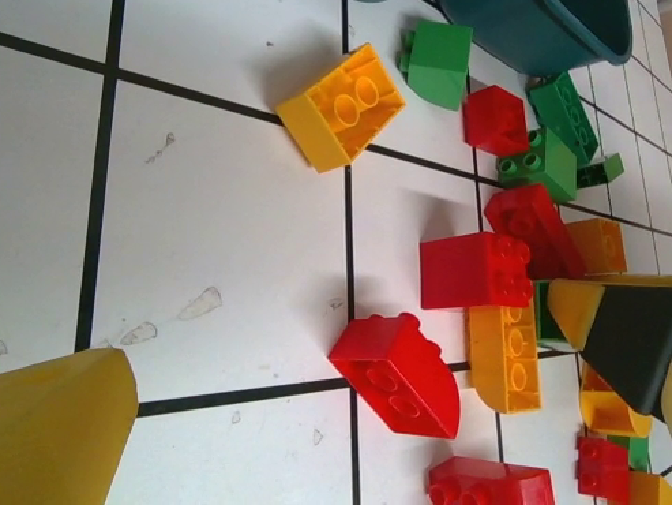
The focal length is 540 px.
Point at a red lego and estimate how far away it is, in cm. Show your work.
Location: (398, 371)
Endpoints: (356, 320), (456, 435)
Size in the image = √((456 - 356)² + (435 - 320)²) = 152 px
Actual size ≈ 5.7 cm
Distance = focal length · actual size / size in the image = 540 · 5.7 / 152 = 20.2 cm
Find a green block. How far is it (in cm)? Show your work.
Location: (435, 58)
Endpoints: (428, 101), (439, 24)
Size in the image = √((439 - 428)² + (101 - 24)²) = 78 px
Actual size ≈ 4.0 cm
Distance = focal length · actual size / size in the image = 540 · 4.0 / 78 = 27.7 cm
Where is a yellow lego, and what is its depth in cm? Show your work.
Location: (334, 119)
Endpoints: (322, 78), (368, 143)
Size in the image = √((368 - 322)² + (143 - 78)²) = 80 px
Actual size ≈ 3.1 cm
Distance = focal length · actual size / size in the image = 540 · 3.1 / 80 = 20.9 cm
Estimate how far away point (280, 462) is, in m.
0.18
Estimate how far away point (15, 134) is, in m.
0.14
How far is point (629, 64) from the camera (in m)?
0.59
